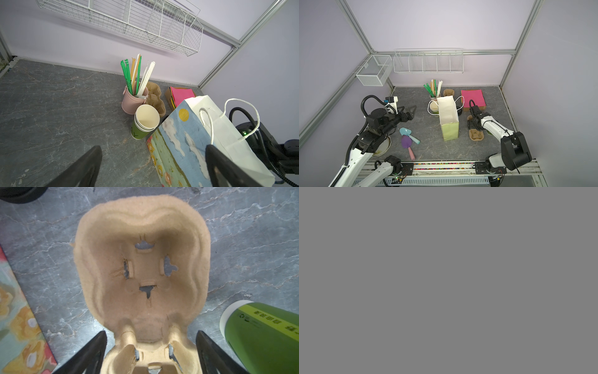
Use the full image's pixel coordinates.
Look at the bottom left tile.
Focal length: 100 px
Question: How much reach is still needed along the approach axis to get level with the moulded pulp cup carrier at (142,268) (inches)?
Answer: 2.0 in.

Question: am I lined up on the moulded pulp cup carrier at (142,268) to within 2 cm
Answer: No.

